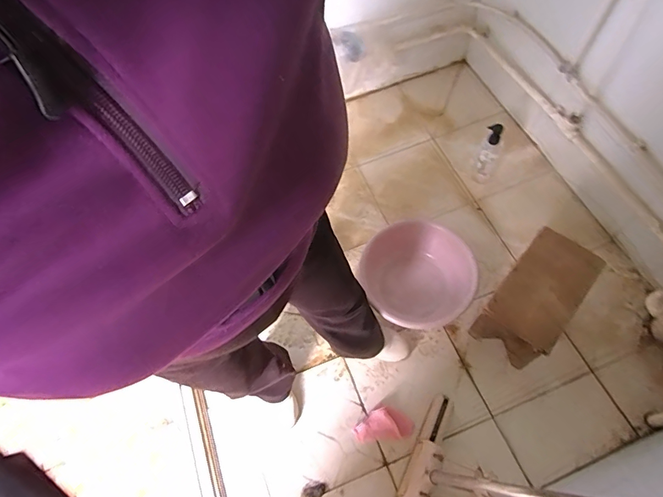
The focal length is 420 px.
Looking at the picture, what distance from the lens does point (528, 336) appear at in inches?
39.07

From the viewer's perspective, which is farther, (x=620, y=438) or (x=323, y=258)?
(x=620, y=438)

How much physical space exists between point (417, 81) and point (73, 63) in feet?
5.553

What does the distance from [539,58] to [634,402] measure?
103.6 centimetres

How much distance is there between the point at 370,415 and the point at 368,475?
0.140m

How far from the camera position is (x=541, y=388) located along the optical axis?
3.704 feet

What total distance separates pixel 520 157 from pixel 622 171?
367 mm

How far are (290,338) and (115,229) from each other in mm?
1096

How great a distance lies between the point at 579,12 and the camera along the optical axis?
44.27 inches

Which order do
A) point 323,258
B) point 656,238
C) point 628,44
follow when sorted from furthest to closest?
point 656,238 > point 628,44 > point 323,258

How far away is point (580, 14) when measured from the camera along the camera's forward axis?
1122mm

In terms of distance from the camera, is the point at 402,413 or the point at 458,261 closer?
the point at 402,413

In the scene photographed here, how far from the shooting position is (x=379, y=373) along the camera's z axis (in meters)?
1.179

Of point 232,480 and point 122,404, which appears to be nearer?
point 232,480

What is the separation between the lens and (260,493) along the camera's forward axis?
3.476ft

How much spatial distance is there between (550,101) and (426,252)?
2.056 ft

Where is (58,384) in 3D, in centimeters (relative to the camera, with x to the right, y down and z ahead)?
(-14.4, 7.2, 22.0)

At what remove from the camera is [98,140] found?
168 mm

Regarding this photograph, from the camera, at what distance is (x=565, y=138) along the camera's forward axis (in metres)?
1.316

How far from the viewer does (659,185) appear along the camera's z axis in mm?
1081

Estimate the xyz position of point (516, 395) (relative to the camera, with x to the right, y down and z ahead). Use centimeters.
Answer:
(50.1, 39.7, 112.6)

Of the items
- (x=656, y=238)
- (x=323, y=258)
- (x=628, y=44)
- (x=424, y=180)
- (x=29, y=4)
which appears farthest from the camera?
(x=424, y=180)

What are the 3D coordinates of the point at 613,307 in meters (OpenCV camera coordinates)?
(0.819, 0.170, 1.208)
